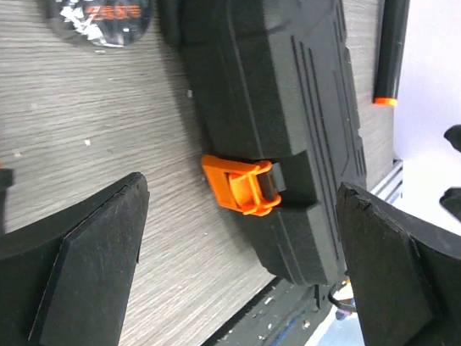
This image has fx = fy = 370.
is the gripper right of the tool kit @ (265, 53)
No
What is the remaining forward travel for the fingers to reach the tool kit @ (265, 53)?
About 8.7 cm
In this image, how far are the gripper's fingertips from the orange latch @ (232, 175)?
About 8.4 cm
